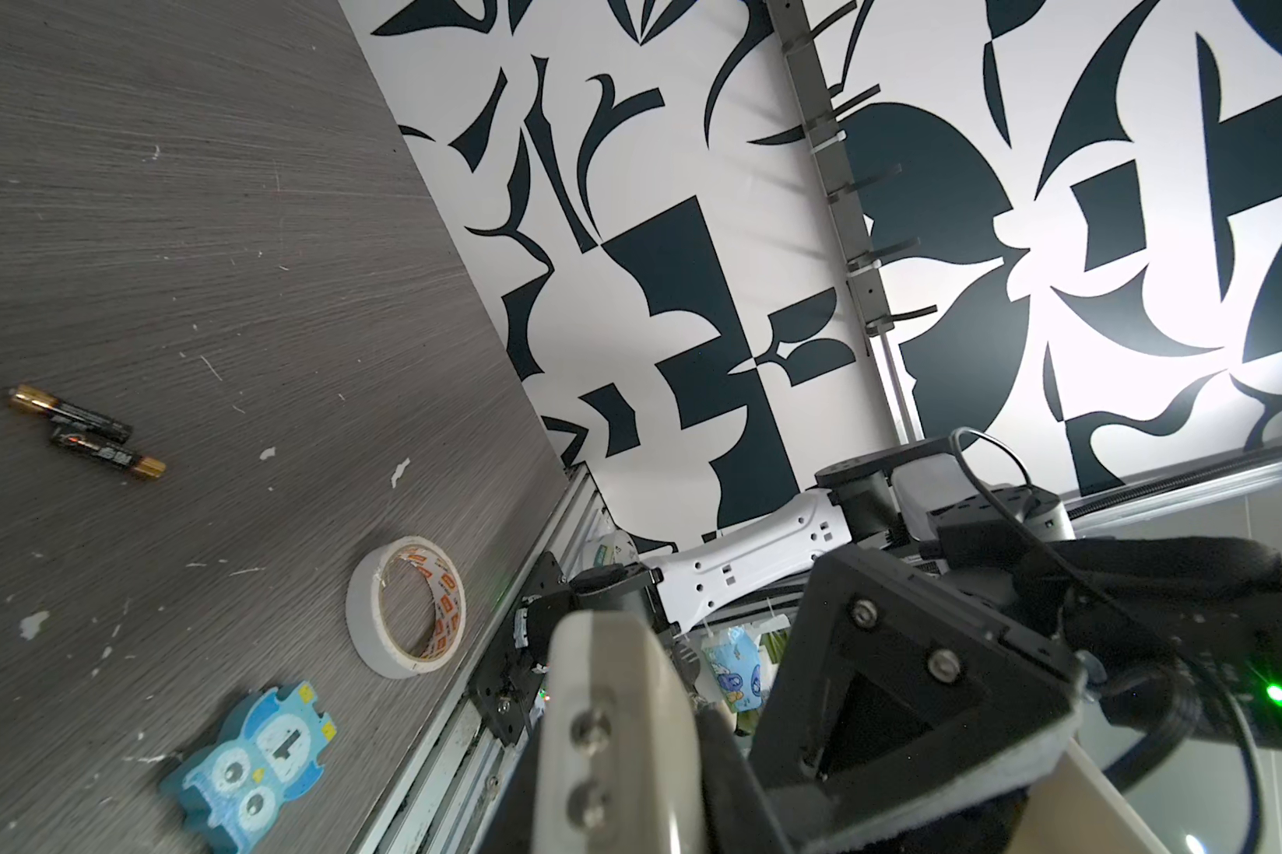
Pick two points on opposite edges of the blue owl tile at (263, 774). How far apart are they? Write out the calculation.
Physical size ≈ 4.7 cm
Opposite edges: (220, 733), (290, 800)
Size in pixels = √((290 - 220)² + (800 - 733)²) = 97 px
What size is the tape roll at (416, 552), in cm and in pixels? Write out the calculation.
Physical size ≈ 9.2 cm
Opposite edges: (347, 625), (463, 590)
Size in pixels = √((463 - 347)² + (625 - 590)²) = 121 px
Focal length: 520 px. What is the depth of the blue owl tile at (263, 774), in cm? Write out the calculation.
Distance = focal length · physical size / size in pixels = 520 · 4.7 / 97 = 25.2 cm
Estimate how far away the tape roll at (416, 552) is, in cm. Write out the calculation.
Distance = focal length · physical size / size in pixels = 520 · 9.2 / 121 = 39.5 cm
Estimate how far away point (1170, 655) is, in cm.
16.6
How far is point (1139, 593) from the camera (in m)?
0.18
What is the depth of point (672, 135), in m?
0.62
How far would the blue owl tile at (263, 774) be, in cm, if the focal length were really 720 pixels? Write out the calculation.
Distance = focal length · physical size / size in pixels = 720 · 4.7 / 97 = 34.9 cm
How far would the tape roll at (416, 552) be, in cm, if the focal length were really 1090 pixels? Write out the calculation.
Distance = focal length · physical size / size in pixels = 1090 · 9.2 / 121 = 82.9 cm
